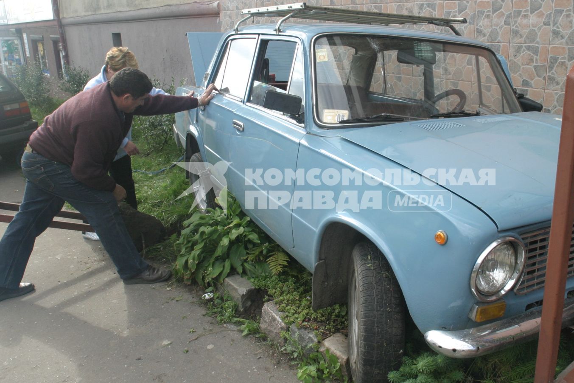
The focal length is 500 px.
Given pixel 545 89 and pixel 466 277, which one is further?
pixel 545 89

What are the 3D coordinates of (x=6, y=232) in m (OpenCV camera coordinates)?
(-2.16, 0.32, 4.09)

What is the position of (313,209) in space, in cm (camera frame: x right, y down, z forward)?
(16, 10, 285)

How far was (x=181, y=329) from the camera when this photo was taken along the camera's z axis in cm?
355

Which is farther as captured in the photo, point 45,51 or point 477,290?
point 45,51

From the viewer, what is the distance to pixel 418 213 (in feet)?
6.95

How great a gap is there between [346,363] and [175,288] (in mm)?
1823

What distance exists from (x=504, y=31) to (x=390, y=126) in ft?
10.3

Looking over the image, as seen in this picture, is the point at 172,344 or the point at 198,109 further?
the point at 198,109

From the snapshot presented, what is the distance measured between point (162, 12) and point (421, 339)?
34.5 feet

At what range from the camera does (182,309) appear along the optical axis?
12.6ft

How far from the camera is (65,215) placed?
4.42 meters

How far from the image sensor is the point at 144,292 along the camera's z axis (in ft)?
13.4

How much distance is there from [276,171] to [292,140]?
0.29 meters

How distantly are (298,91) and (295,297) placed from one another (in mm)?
1394

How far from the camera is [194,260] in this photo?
3986mm

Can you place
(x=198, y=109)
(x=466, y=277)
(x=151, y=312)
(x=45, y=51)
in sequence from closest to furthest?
(x=466, y=277), (x=151, y=312), (x=198, y=109), (x=45, y=51)

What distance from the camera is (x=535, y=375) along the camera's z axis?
1.97 metres

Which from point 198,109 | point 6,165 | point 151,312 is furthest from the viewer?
point 6,165

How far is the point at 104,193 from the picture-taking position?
397cm

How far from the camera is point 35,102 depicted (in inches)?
527

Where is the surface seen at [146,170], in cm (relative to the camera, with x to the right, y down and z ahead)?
(-189, -28, 697)

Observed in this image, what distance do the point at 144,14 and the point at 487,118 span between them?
424 inches
